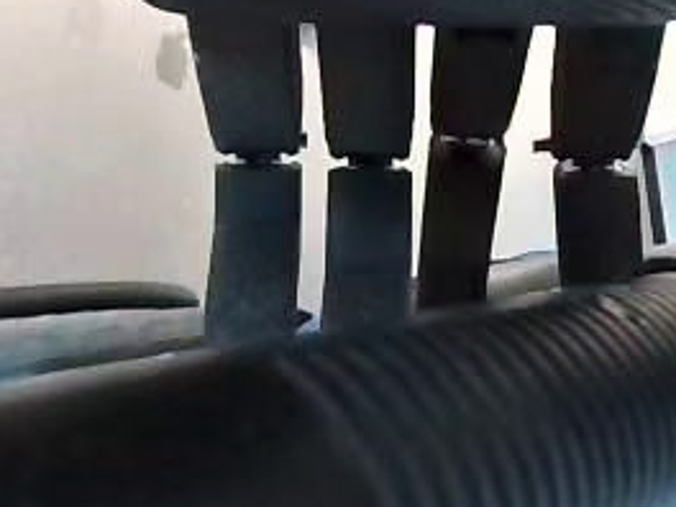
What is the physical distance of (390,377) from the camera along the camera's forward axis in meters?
0.055

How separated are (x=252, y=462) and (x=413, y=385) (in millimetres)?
14

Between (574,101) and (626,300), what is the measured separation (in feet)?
0.193

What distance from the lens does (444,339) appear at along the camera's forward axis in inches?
2.36

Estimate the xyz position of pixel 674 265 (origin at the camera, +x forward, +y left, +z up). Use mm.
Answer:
(95, -43, -1)

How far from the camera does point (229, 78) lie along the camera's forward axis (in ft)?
0.388

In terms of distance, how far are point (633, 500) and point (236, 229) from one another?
8.3cm

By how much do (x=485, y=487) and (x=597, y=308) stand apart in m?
0.025

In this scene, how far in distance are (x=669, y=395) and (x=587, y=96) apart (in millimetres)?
68

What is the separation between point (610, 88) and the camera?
11.9cm

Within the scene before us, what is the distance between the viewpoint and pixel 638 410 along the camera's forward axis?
0.062 meters

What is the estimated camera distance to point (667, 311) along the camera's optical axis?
0.235 ft

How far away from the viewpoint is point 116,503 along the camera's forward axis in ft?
0.141

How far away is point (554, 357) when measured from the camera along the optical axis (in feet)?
0.200

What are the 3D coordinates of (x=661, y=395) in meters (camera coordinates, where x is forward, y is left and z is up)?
(0.064, -0.028, -0.012)

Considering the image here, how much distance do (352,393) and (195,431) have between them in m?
0.011

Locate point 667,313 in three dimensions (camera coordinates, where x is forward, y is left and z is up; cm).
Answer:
(7.1, -3.2, -0.6)

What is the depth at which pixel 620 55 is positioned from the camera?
11.6 cm
